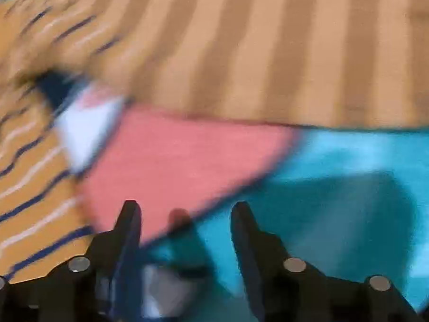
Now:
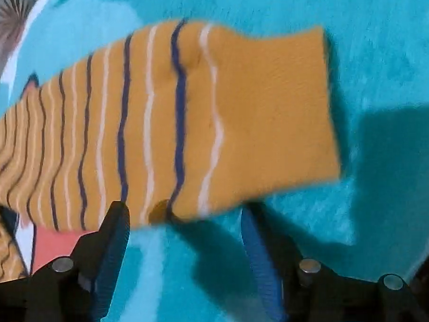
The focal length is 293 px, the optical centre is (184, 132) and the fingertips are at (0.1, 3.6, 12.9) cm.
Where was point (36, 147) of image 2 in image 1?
[164, 12]
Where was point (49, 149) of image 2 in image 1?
[199, 19]
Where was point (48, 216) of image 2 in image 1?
[184, 92]
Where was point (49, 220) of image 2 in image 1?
[183, 97]
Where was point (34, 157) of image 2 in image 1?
[160, 22]
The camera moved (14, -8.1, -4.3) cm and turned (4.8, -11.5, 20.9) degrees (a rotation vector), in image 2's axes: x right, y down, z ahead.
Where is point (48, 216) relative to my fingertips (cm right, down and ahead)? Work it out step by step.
Match in image 1: (184, 92)
Lens distortion: too large to triangulate
Estimated depth: about 21.8 cm
Right of the camera: about -11.3 cm
Down from the camera: about 7.0 cm
Offset = (right, down, depth) - fingertips = (-11.3, 7.0, 21.8) - (0.1, 3.6, 12.9) = (-11.4, 3.4, 8.9) cm
Between the fingers? no
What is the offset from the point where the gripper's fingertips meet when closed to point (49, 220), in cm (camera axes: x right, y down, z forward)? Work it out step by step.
Match in image 1: (183, 97)
Lens distortion: too large to triangulate
Estimated depth: about 21.7 cm
Right of the camera: about -11.2 cm
Down from the camera: about 7.3 cm
Offset = (right, down, depth) - fingertips = (-11.2, 7.3, 21.7) - (0.1, 3.6, 12.9) = (-11.3, 3.7, 8.8) cm
Between the fingers? no
